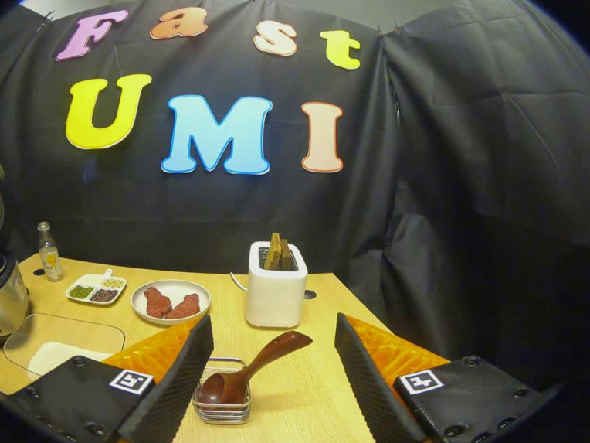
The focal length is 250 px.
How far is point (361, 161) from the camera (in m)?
0.882
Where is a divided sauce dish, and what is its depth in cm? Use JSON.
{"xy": [96, 290], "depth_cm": 50.8}
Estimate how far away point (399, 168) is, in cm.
89.5
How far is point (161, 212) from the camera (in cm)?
75.8
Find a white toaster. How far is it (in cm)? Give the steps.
Pixel: (276, 291)
Edges: (249, 283), (305, 286)
Size in the image = √((305 - 249)² + (286 - 283)²) = 56 px
Real size ≈ 11.1 cm
Depth = focal length · real size / size in the image = 250 · 11.1 / 56 = 49.6 cm
